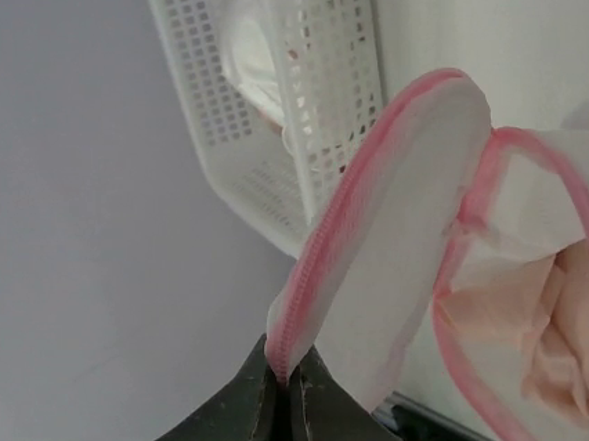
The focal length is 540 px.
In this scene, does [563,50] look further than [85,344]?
No

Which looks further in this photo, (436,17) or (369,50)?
(369,50)

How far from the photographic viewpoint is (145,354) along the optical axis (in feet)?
2.498

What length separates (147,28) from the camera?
2.526ft

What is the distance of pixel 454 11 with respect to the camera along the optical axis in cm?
34.4

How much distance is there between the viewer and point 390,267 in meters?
0.177

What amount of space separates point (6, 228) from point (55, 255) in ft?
0.224

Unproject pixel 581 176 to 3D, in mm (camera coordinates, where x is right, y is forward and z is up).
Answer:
(100, 188, 15)

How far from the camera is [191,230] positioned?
0.787 m

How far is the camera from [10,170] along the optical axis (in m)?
0.705

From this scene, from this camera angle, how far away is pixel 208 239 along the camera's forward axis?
79.5 centimetres

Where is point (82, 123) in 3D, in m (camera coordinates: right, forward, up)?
(-0.284, 0.738, 0.129)

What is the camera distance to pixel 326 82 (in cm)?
39.0

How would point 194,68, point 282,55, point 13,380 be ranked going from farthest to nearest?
point 13,380, point 194,68, point 282,55

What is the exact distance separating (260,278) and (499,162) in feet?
2.072

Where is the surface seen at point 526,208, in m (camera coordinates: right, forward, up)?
(0.095, 0.222, 0.005)

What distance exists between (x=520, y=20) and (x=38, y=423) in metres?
0.730

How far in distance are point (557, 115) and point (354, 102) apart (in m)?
0.154

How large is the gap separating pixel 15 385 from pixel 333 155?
0.560 m

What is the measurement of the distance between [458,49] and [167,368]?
60.3 centimetres

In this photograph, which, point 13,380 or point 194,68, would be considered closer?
point 194,68

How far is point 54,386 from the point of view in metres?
0.718

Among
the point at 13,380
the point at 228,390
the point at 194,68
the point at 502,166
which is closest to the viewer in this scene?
the point at 228,390
